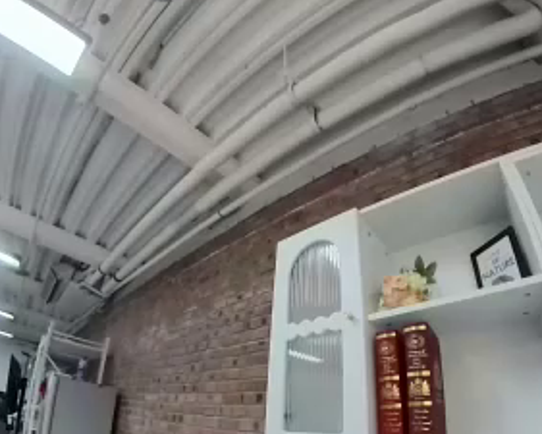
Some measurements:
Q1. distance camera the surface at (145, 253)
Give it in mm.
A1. 2389

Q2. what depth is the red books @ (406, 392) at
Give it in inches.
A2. 18.6

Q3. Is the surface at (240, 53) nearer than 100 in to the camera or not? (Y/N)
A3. Y

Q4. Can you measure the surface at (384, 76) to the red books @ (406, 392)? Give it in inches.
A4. 44.7

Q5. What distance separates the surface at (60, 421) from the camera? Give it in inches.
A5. 68.4

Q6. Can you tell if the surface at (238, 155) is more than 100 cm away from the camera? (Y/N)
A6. Y

